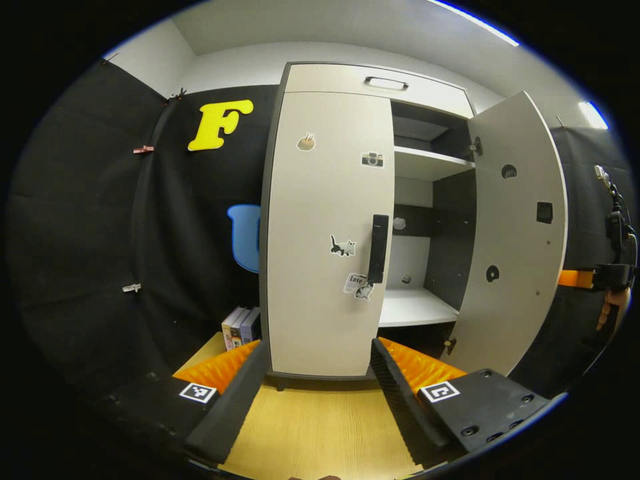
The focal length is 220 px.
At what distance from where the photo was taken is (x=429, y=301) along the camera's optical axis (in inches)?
23.80

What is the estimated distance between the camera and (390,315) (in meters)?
0.513

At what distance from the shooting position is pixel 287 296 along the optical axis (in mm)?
450

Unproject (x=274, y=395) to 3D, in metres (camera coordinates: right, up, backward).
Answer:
(-0.155, -0.600, -0.534)

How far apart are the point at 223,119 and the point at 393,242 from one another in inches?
37.21

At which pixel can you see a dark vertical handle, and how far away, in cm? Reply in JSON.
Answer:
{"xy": [378, 248], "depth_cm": 39.2}

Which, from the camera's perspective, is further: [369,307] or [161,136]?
[161,136]

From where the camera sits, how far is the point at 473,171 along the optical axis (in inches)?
17.25

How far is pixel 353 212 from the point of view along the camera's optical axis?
0.422m

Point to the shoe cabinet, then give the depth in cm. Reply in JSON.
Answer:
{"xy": [320, 80], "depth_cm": 39.6}

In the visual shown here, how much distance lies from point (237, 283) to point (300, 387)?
1.793 feet

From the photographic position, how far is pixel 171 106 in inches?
26.93

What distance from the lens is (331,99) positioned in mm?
399

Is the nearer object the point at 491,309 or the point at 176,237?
the point at 491,309

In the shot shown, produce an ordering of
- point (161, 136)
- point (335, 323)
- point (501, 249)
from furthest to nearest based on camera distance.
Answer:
point (161, 136)
point (335, 323)
point (501, 249)

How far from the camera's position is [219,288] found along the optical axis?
0.852 metres

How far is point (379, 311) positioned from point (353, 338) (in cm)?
10.3

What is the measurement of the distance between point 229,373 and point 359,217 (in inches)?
15.08

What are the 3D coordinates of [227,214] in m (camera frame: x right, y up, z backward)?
(-0.383, 0.121, -0.816)
